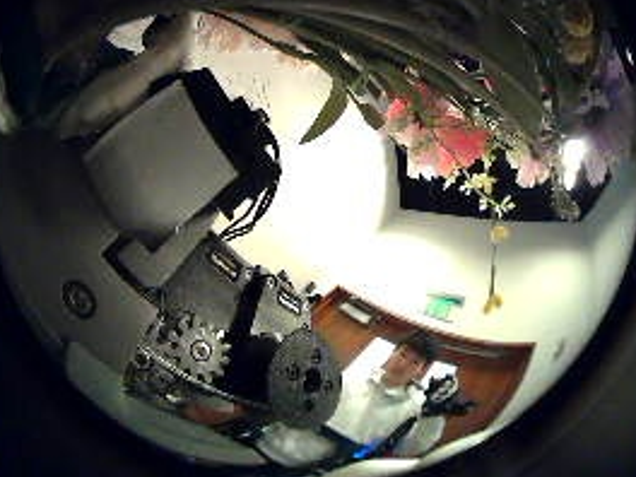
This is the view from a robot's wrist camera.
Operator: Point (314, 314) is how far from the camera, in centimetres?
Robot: ~172.6 cm
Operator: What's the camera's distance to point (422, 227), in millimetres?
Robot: ~2001 mm
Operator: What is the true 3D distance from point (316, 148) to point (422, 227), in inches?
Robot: ~60.4 in
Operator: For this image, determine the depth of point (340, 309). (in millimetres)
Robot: ~1693 mm
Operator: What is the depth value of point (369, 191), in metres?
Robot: ~1.904 m
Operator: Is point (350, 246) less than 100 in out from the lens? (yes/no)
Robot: yes
